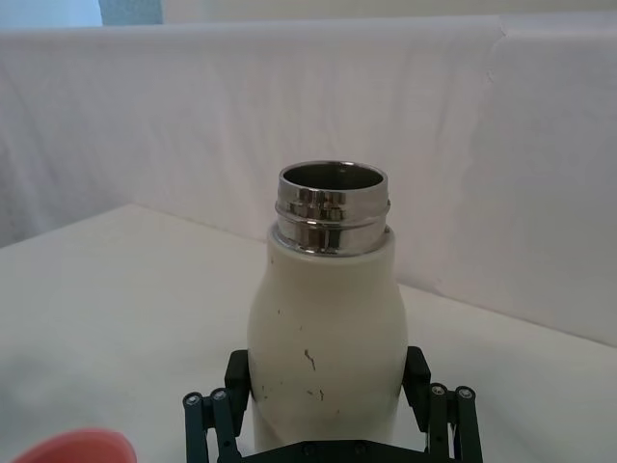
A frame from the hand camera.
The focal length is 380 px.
How long would a straight line from the point at (588,283) to the thermos near (327,319) be?
[A] 354 millimeters
[B] 120 millimeters
[C] 206 millimeters
A

Work out whether the point at (230,343) or the thermos near (327,319) is the more distant one.
[A] the thermos near (327,319)
[B] the point at (230,343)
B

Depth to the point at (563,367), please.
[A] 106 millimeters
[B] 357 millimeters
[C] 194 millimeters
B

